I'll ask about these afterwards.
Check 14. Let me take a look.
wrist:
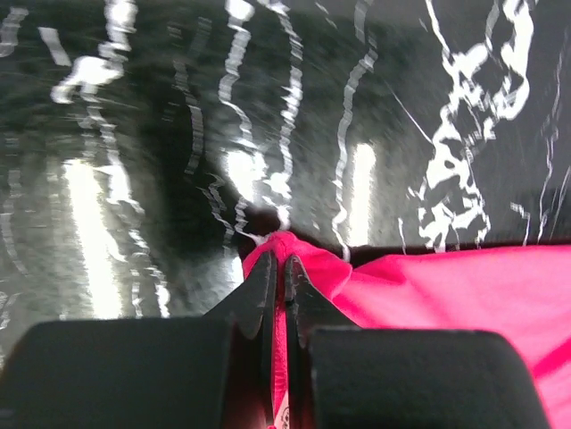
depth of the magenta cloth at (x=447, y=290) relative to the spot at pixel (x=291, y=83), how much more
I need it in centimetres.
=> ~6.2 centimetres
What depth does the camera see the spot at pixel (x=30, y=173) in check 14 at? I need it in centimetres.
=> ~12.3 centimetres
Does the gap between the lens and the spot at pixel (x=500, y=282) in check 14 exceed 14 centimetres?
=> yes
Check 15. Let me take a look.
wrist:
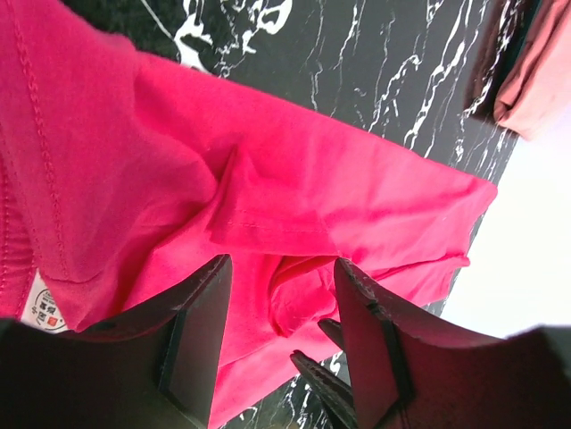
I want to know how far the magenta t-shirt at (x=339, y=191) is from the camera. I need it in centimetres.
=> ~24.5 centimetres
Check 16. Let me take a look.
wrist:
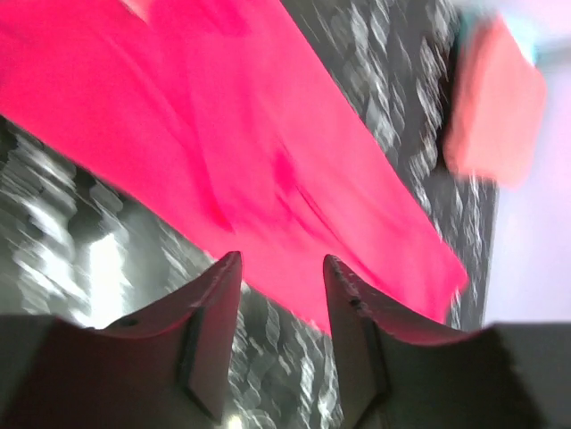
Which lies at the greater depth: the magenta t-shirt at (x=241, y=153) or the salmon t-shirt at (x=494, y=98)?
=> the salmon t-shirt
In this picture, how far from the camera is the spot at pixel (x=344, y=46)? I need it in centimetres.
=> ~36.7 centimetres
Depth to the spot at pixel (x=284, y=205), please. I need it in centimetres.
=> ~33.4 centimetres
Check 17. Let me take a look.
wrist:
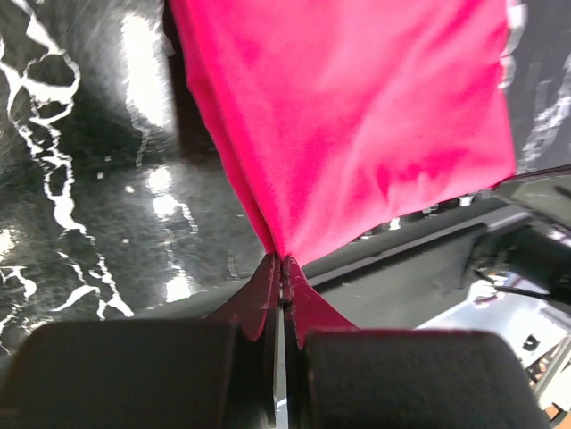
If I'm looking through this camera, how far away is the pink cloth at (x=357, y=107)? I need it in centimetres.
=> ~20.1 centimetres
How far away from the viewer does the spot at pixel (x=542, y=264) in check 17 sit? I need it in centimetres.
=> ~41.3 centimetres
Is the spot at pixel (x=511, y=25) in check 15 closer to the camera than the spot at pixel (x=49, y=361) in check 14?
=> no
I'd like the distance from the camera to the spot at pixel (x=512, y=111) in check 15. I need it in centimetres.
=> ~39.3 centimetres
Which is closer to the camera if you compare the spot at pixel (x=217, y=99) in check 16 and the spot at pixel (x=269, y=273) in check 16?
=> the spot at pixel (x=217, y=99) in check 16
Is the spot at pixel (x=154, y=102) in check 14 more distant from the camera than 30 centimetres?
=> no
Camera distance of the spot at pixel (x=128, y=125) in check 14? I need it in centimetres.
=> ~12.8 centimetres
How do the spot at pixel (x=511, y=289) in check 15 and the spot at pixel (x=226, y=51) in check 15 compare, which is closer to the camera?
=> the spot at pixel (x=226, y=51) in check 15
